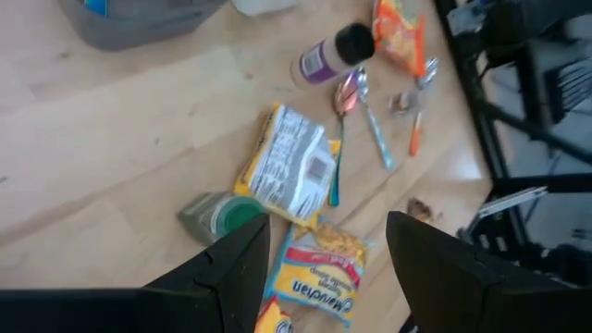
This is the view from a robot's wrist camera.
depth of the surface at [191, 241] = 31.6 centimeters.
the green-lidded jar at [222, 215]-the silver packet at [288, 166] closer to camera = The green-lidded jar.
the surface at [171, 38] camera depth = 32.0 centimeters.
